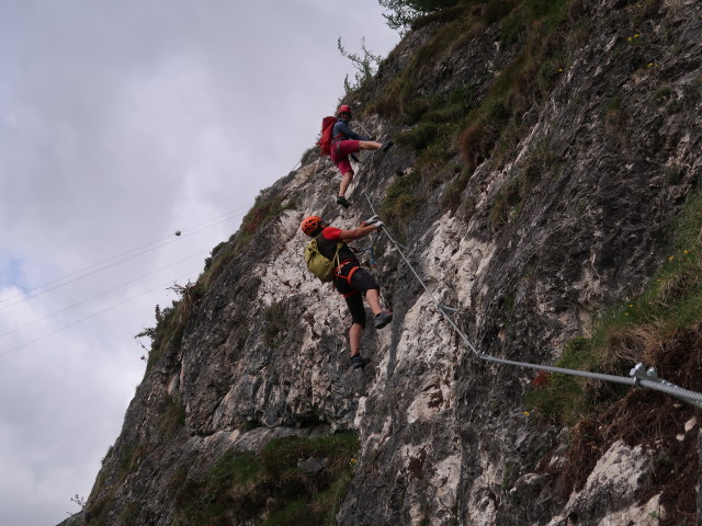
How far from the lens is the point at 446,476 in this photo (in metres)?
8.20

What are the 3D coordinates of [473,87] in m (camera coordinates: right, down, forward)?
(2.73, -3.93, 15.50)

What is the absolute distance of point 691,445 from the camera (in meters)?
4.52

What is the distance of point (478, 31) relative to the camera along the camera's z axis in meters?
16.6

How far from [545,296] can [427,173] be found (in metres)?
6.69

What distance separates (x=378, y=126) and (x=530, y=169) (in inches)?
383

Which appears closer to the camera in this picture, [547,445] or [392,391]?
[547,445]

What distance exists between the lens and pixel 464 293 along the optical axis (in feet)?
31.7

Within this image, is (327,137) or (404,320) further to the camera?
(327,137)

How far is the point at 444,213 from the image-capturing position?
1155 centimetres

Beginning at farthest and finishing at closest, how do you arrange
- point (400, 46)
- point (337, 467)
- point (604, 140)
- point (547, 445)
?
1. point (400, 46)
2. point (337, 467)
3. point (604, 140)
4. point (547, 445)

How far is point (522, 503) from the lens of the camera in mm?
6109

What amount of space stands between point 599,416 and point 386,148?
27.6ft

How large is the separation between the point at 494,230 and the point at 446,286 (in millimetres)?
1129

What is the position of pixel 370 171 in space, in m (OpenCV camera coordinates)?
(0.46, -2.18, 16.53)

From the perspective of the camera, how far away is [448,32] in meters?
18.1

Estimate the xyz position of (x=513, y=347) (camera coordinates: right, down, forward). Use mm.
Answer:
(1770, 924, 7543)

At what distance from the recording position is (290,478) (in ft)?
42.4

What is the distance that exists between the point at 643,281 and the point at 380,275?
6550 millimetres

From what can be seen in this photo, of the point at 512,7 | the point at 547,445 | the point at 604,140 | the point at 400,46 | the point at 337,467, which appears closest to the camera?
the point at 547,445

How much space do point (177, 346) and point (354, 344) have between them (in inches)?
478

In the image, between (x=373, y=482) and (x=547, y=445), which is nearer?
(x=547, y=445)

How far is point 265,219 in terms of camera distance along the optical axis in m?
21.1
